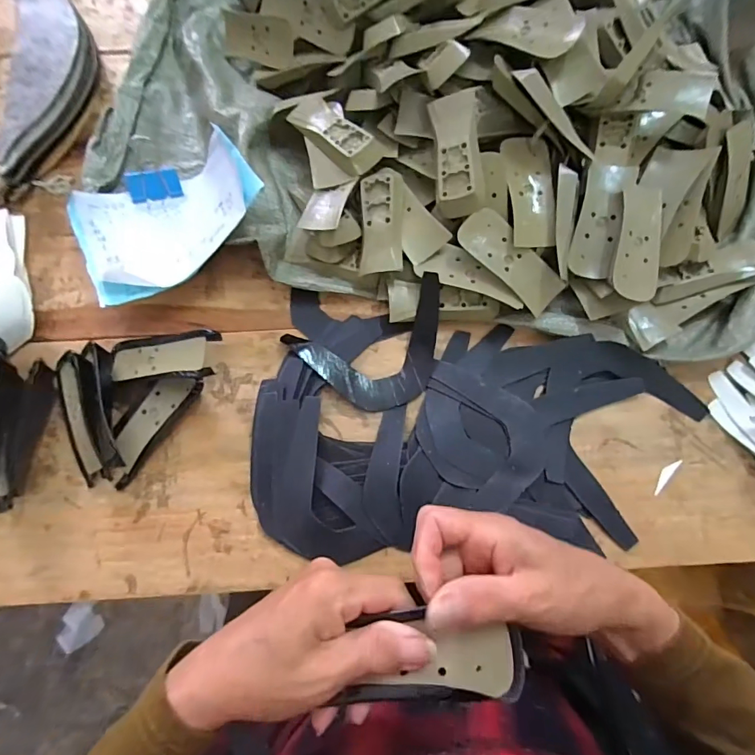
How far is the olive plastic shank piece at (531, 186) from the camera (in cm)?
40.0
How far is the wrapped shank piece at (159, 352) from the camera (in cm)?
39.8
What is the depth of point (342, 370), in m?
0.39
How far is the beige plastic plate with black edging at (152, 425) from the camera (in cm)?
39.6
